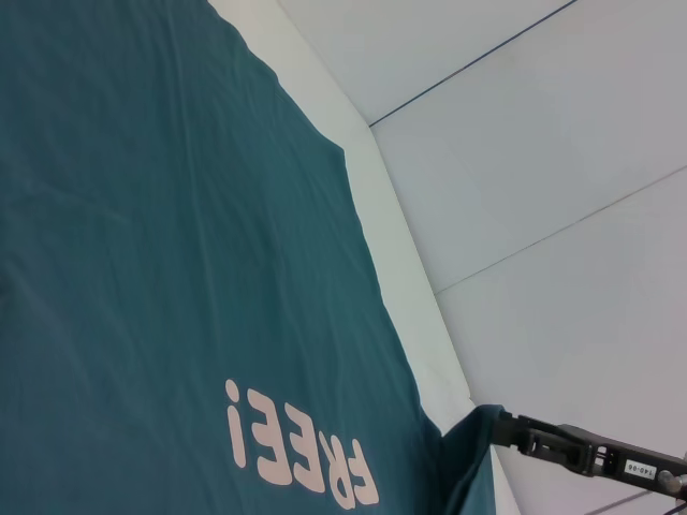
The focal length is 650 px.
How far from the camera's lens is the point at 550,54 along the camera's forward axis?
3.600ft

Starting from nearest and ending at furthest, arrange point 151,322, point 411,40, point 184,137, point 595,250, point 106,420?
1. point 106,420
2. point 151,322
3. point 184,137
4. point 595,250
5. point 411,40

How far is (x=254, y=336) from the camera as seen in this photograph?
418mm

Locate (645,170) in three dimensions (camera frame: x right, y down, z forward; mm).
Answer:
(441, -131, 942)

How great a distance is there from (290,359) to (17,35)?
0.824 ft

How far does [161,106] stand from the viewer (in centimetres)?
45.8

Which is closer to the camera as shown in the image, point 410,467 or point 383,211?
point 410,467

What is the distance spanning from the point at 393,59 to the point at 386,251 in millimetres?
423

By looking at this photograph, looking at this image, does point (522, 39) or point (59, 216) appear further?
point (522, 39)

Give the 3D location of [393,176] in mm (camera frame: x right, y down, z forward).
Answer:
(104, -156, 1189)

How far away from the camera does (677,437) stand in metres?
0.806

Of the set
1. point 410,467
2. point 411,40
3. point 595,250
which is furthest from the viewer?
point 411,40

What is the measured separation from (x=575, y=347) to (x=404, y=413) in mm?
399

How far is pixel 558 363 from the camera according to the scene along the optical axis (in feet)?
2.998

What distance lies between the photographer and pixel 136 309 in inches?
12.48

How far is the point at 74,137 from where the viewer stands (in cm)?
34.4

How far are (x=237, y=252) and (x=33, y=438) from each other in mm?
242

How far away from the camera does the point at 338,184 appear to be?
0.795 m

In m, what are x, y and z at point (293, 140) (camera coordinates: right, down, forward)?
(-0.047, -0.134, 0.717)

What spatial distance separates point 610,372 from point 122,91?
2.366ft

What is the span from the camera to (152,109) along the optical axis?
0.444 meters

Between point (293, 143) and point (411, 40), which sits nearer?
point (293, 143)

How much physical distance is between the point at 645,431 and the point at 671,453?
0.122 feet
